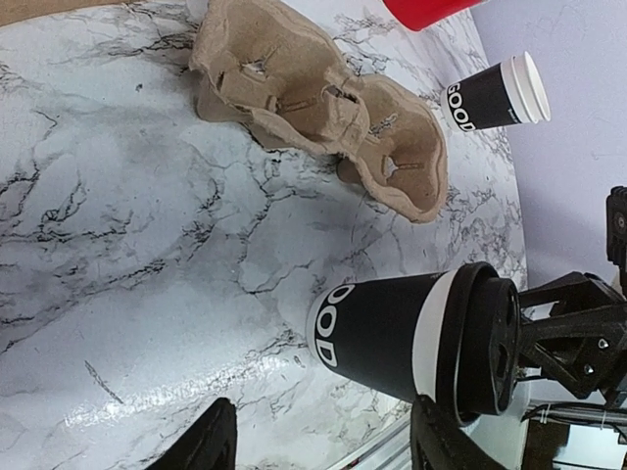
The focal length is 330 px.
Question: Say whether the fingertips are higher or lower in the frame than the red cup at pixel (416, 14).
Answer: Lower

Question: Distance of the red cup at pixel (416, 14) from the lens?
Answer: 33 centimeters

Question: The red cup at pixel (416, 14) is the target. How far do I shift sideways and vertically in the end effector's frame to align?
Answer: Right: 12 centimeters, up: 20 centimeters

